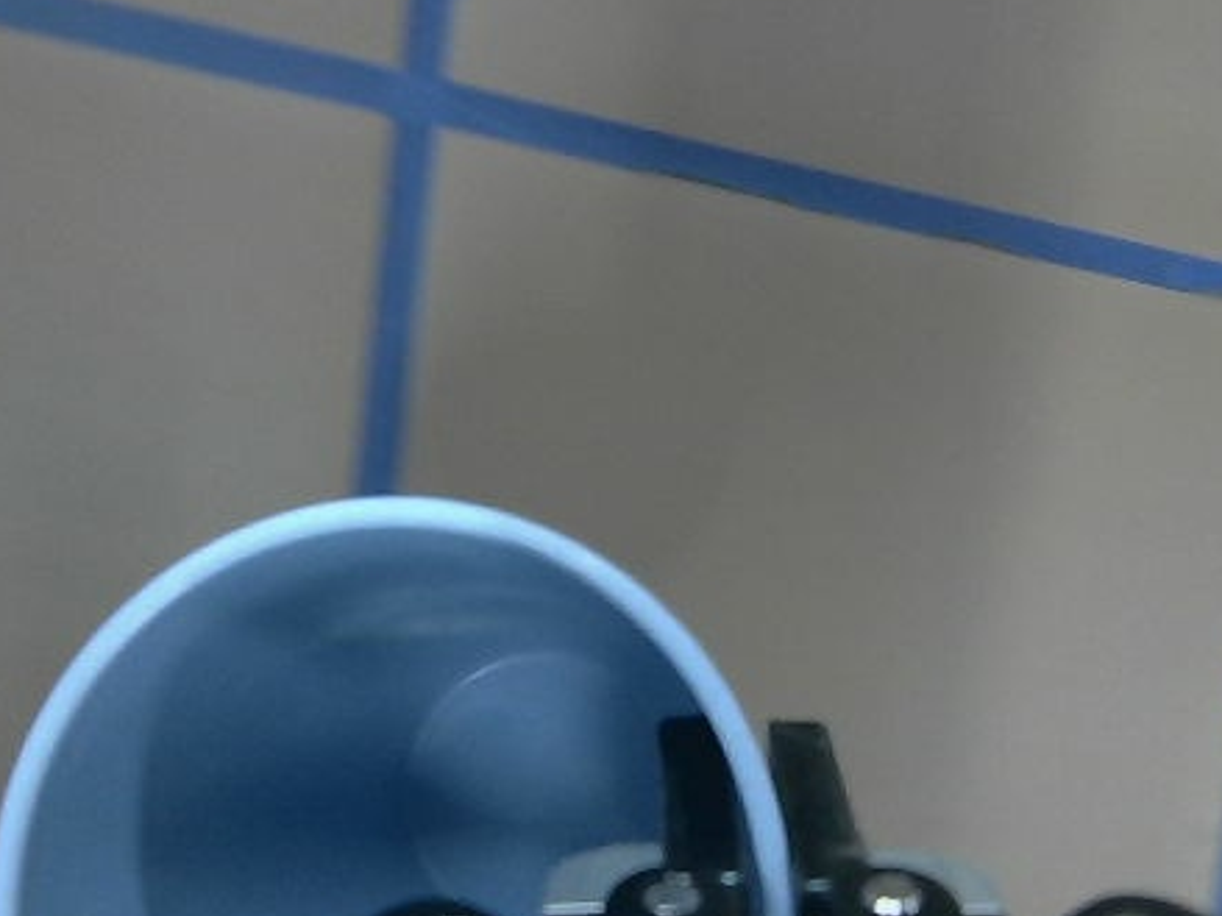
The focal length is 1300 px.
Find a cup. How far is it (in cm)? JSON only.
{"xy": [382, 700], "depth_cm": 19.9}
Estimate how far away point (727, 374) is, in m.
0.31
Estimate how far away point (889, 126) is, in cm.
31.5
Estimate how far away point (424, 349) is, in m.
0.29
